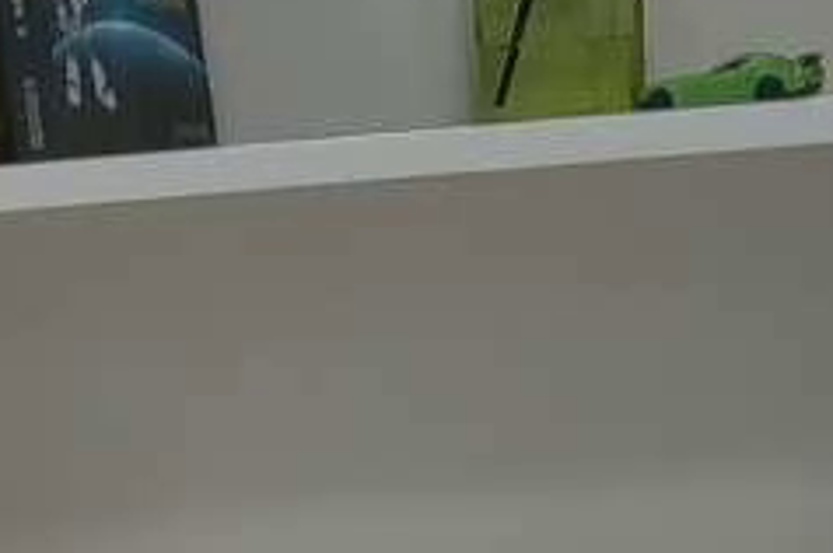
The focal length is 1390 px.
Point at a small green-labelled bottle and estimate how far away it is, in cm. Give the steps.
Location: (572, 5)
Edges: (474, 12), (642, 12)
Span in the image = 642 - 474 = 168 px
Real span ≈ 8.9 cm
Distance from the camera = focal length × real span / span in the image = 1390 × 8.9 / 168 = 73.6 cm
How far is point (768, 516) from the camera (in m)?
0.83
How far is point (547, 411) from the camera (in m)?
0.82
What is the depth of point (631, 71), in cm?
73.8
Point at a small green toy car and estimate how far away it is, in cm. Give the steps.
Location: (757, 75)
Edges: (650, 88), (825, 70)
Span in the image = √((825 - 650)² + (88 - 70)²) = 176 px
Real span ≈ 7.2 cm
Distance from the camera = focal length × real span / span in the image = 1390 × 7.2 / 176 = 56.9 cm
